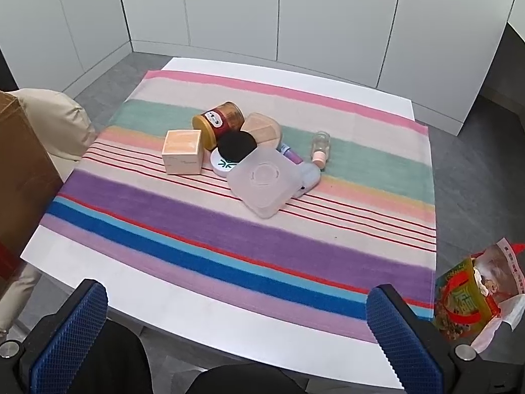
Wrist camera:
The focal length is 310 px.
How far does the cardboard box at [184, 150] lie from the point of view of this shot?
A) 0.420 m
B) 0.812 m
A

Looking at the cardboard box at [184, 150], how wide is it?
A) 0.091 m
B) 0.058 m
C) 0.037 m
B

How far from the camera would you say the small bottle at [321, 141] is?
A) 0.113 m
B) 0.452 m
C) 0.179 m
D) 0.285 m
B

